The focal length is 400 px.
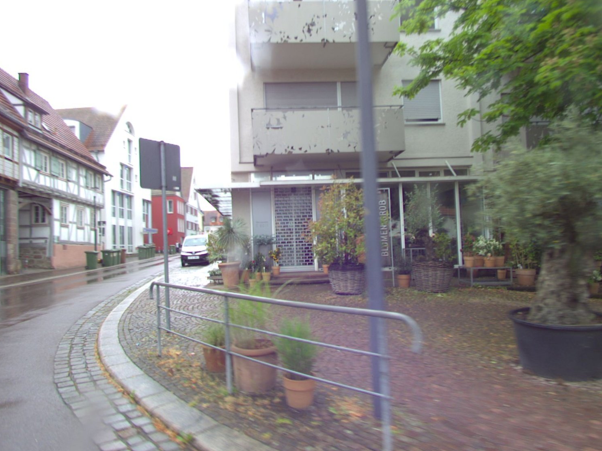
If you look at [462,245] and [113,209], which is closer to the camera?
[462,245]

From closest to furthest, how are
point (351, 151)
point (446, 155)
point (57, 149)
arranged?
point (351, 151) → point (446, 155) → point (57, 149)

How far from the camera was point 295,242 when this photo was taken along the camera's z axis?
1167 cm

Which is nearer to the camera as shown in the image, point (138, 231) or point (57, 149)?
point (57, 149)

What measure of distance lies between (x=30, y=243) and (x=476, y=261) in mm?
24339

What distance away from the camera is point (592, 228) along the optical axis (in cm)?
389

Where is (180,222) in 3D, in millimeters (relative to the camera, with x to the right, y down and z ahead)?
(-18721, -475, 61495)

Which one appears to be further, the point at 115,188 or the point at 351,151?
the point at 115,188

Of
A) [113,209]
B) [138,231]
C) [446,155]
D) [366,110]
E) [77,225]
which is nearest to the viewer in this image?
[366,110]

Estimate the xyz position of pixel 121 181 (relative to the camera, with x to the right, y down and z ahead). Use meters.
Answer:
(-17.86, -4.28, 39.21)

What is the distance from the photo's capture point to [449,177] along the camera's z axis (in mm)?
11460

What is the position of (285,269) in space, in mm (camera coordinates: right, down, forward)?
(-421, 1166, 10974)

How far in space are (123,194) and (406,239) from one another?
34.9m

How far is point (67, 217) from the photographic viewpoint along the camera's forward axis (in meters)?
25.2

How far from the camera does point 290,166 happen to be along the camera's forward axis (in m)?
11.8

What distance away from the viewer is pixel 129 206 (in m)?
41.1

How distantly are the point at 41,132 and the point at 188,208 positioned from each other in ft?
150

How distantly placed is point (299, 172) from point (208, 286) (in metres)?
4.11

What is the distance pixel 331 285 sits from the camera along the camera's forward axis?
10237mm

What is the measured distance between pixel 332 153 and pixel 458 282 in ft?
15.1

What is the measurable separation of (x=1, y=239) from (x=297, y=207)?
16085mm

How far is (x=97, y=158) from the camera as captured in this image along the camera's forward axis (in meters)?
35.1

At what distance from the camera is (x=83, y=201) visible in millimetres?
27564
